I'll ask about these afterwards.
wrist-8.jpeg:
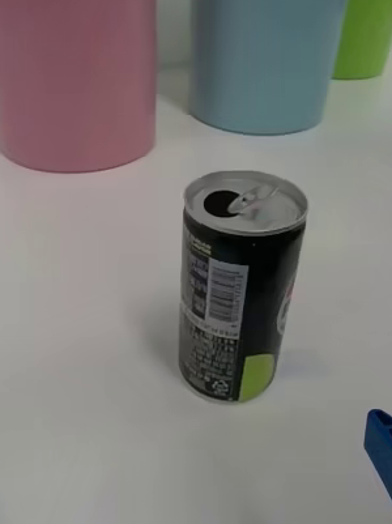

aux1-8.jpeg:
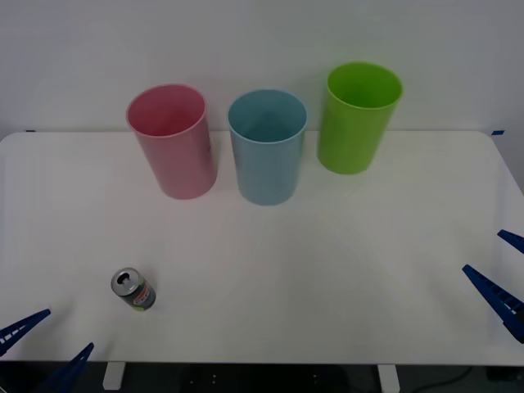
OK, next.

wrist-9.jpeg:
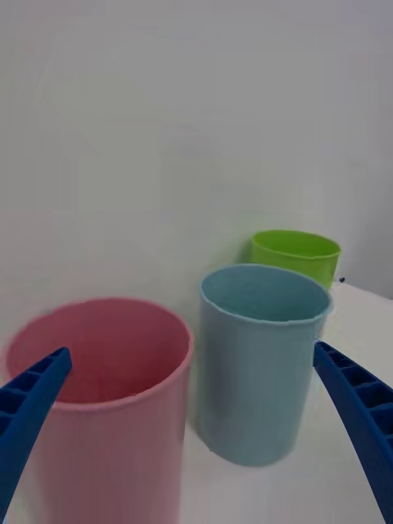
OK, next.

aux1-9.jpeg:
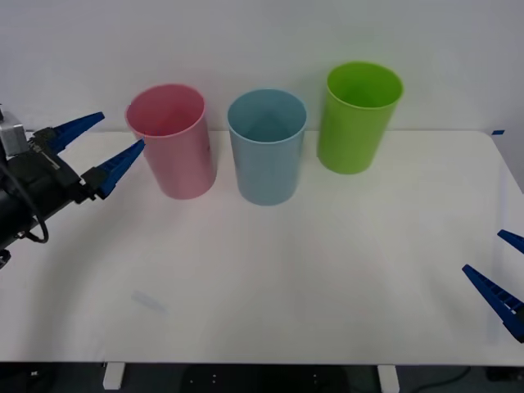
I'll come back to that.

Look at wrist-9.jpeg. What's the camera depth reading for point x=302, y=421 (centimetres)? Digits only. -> 49.6
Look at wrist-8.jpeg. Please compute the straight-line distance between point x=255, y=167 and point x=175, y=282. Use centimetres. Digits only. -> 18.9
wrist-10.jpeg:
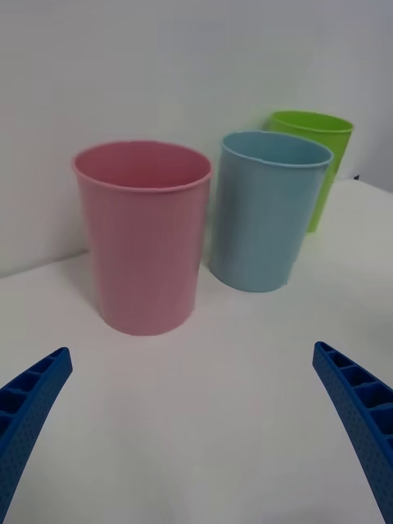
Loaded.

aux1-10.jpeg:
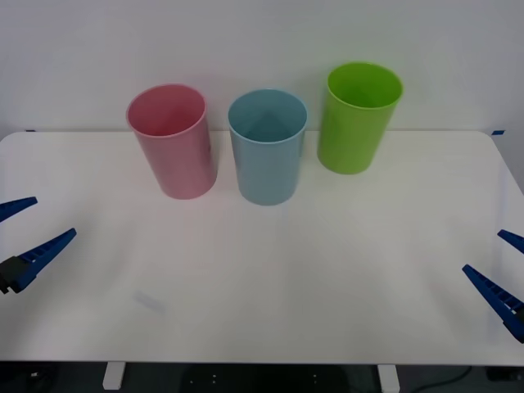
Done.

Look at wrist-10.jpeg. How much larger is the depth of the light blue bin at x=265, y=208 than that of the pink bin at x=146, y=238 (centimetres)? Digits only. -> 10.1
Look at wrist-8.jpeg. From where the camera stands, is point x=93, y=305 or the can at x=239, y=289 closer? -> can at x=239, y=289
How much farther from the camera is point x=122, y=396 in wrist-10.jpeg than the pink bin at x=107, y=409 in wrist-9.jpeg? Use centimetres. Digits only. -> 15.5
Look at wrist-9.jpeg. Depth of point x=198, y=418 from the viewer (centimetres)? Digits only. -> 45.7
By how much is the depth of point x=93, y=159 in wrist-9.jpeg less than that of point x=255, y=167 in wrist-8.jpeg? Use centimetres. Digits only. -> 7.9
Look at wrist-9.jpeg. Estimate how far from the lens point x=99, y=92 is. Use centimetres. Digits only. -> 37.8
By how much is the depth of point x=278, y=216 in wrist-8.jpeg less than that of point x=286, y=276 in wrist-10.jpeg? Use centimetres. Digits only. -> 34.8
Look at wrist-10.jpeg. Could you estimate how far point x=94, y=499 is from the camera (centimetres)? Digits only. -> 29.4
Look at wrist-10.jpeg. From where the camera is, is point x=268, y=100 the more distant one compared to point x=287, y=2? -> Yes
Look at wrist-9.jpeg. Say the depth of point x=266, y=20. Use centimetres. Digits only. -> 49.0
